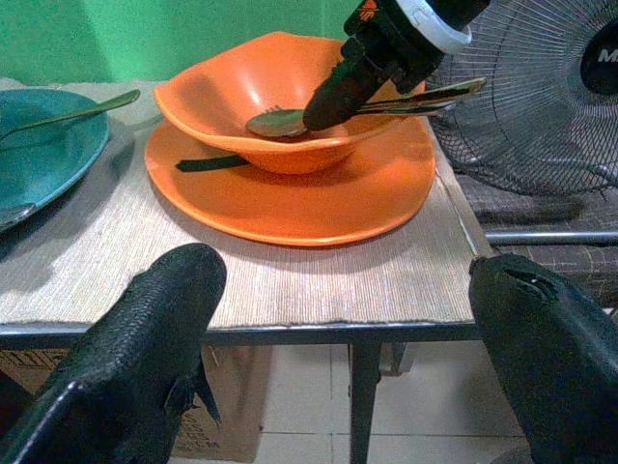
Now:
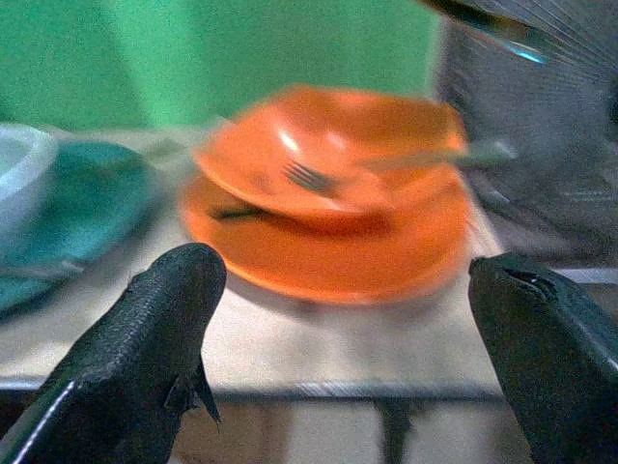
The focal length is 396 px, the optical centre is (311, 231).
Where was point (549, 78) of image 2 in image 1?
[523, 34]
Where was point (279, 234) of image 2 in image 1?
[246, 182]
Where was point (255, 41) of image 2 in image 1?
out of view
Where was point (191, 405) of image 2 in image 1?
on the gripper
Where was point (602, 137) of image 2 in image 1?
[571, 96]
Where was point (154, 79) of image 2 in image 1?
[112, 24]
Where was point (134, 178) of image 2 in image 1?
[91, 126]
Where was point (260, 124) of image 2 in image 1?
[226, 70]
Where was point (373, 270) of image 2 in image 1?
[341, 215]
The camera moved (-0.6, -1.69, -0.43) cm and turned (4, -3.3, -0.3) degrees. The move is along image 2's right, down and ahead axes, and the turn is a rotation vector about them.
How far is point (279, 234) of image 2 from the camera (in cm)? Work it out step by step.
Same point in image 1: (246, 182)
Lens distortion: small
Corrected for the turn = (246, 182) rotated by (-4, 3.3, 0.3) degrees = (270, 210)
Parallax in y = 210 - 234 = -24 px
Pixels from centre = 210 - 231 = -21 px
Depth = (focal length × move down - pixels from centre × move ahead) / parallax = (396 × (-1.69) - (-21) × (-0.43)) / (-24) = (-669.24 - 9.03) / (-24) = -678.27 / (-24) = 28.3 cm
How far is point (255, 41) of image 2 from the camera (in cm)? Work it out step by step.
Same point in image 1: out of view, so can't triangulate
Estimated depth ≈ 39.1 cm
